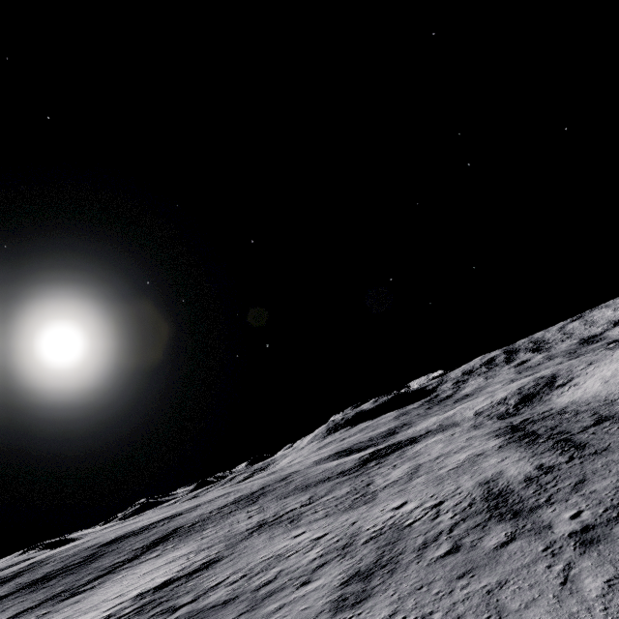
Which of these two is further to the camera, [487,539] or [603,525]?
[487,539]

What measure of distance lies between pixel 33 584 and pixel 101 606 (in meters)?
28.3

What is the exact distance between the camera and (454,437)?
35.6m

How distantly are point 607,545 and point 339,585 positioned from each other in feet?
31.5

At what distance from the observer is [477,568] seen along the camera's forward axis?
34.7 feet

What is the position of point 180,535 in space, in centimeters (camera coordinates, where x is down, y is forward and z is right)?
(2812, 3853, -1607)

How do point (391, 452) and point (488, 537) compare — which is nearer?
point (488, 537)

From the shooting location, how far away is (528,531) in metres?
11.7

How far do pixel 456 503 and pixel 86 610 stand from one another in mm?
28776

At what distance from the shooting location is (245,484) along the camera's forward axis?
2926 inches

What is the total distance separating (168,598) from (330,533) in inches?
430

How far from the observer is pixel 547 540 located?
10656mm

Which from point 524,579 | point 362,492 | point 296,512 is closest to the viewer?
point 524,579

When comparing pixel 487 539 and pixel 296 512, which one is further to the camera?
pixel 296 512

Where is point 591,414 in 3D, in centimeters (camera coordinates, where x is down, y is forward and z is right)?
(835, 2464, 2245)

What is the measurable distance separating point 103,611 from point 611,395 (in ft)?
146

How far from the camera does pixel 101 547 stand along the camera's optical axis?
1848 inches

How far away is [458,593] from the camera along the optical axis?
9625 mm

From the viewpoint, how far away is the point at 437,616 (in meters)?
8.91

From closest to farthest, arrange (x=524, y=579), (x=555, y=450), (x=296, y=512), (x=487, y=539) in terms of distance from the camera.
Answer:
(x=524, y=579) < (x=487, y=539) < (x=555, y=450) < (x=296, y=512)

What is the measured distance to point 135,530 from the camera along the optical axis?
51406 millimetres

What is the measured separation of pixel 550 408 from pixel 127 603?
136 feet

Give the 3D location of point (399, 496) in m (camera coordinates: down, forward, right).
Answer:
(13.39, 22.14, 6.47)
